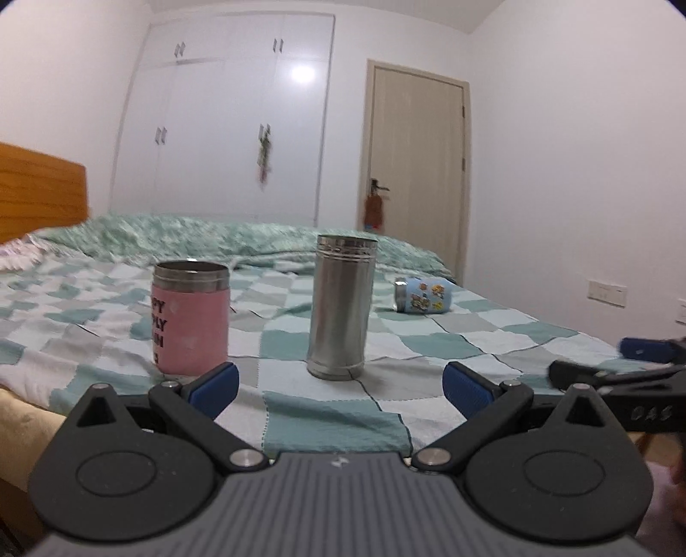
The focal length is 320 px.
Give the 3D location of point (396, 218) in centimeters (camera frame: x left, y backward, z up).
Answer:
(-41.4, -237.8, 51.4)

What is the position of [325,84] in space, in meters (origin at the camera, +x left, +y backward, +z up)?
(0.126, -2.149, 1.575)

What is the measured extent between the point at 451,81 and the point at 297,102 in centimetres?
135.3

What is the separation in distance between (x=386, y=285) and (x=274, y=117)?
185.4 centimetres

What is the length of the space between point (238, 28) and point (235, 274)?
2444mm

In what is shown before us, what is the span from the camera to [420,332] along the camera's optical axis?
0.499 m

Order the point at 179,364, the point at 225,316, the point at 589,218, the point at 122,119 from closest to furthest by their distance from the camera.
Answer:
1. the point at 179,364
2. the point at 225,316
3. the point at 589,218
4. the point at 122,119

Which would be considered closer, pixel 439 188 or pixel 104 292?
pixel 104 292

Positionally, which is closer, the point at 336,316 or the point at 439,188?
the point at 336,316

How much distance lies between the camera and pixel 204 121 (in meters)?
2.070

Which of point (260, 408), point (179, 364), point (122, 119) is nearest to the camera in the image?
point (260, 408)

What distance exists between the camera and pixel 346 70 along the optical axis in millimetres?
2149

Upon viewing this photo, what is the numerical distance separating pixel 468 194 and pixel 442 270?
5.082ft

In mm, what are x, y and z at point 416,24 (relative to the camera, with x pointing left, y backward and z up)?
(-676, -2135, 2383)

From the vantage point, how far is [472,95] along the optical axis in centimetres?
229.4

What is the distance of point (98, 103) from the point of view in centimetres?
155.3

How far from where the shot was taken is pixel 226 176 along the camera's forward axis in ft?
7.094

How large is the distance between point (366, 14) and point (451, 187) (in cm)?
177.1

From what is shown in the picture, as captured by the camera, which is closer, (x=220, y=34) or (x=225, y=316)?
(x=225, y=316)

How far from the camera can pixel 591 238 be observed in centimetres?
124.3

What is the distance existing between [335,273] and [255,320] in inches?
9.45

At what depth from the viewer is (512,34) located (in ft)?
5.234

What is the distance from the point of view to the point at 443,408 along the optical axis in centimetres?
25.9
